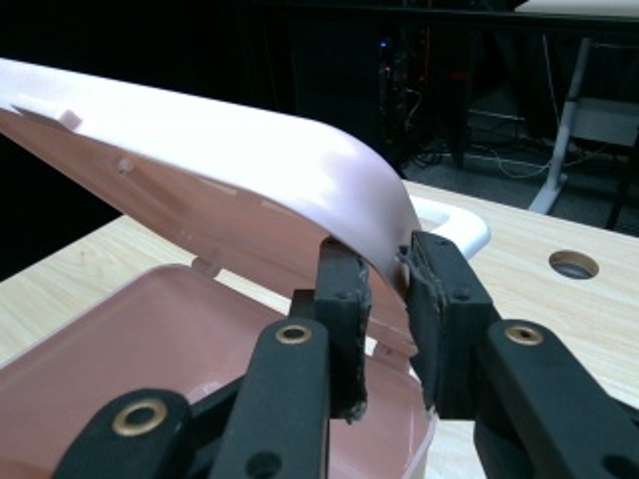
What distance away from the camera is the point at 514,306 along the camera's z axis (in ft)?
1.354

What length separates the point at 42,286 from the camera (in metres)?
0.510

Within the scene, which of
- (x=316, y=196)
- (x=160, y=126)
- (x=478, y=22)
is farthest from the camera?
(x=478, y=22)

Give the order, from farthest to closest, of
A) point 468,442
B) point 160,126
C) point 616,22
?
point 616,22 > point 468,442 > point 160,126

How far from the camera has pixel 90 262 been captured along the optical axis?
0.540m

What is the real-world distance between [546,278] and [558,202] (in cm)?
136.7

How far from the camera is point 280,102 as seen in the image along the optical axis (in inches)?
64.38

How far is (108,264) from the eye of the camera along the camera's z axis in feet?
1.744

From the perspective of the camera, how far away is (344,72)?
159.2 cm

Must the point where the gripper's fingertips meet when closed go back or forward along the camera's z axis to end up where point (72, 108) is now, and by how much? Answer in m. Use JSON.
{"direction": "forward", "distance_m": 0.034}

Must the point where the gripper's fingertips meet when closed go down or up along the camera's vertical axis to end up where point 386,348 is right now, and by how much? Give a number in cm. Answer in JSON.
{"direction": "down", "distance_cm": 5.0}

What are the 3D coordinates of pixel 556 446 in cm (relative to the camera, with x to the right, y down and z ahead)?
(2.6, 2.3, 4.5)

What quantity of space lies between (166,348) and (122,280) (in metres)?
0.203

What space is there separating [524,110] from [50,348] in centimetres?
212.9

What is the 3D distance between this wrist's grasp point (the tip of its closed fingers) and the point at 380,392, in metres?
0.143

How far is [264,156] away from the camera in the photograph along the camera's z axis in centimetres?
9.4

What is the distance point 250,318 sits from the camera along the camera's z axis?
0.276 metres

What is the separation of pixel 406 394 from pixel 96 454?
19.0 cm

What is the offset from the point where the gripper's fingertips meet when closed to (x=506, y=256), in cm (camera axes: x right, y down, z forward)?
(19.4, 1.3, 36.2)

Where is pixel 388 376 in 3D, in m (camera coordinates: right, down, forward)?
(0.035, 0.070, 0.220)

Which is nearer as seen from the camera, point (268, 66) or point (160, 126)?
point (160, 126)

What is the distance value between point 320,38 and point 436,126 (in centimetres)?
76.5

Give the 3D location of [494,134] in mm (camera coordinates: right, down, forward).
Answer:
(882, -529, 2130)

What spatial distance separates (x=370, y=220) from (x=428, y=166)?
1938mm

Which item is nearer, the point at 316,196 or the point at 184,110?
the point at 316,196

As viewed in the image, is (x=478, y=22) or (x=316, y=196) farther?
(x=478, y=22)

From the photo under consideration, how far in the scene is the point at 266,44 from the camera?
1490 mm
